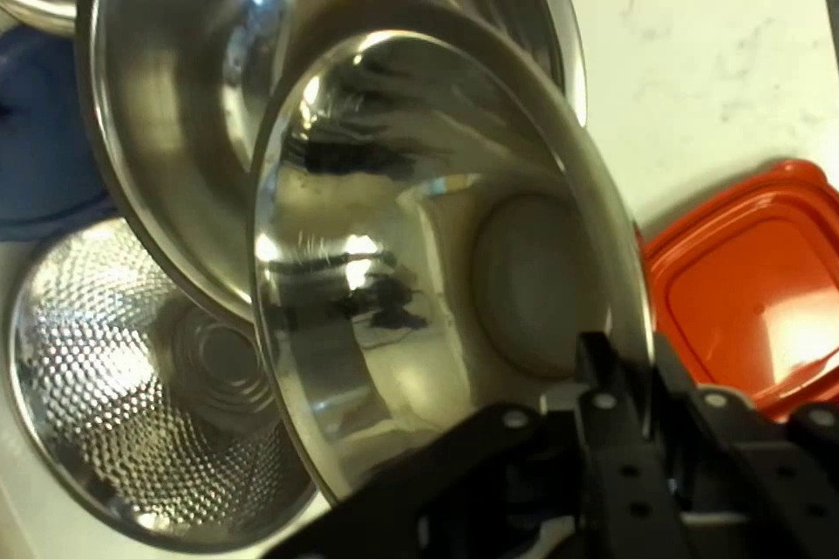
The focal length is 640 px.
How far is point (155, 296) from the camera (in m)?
0.519
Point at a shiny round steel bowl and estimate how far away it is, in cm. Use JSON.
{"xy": [151, 417], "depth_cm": 52.4}
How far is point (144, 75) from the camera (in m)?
0.411
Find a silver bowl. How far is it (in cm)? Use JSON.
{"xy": [446, 245], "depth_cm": 25.1}
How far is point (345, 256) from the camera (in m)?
0.259
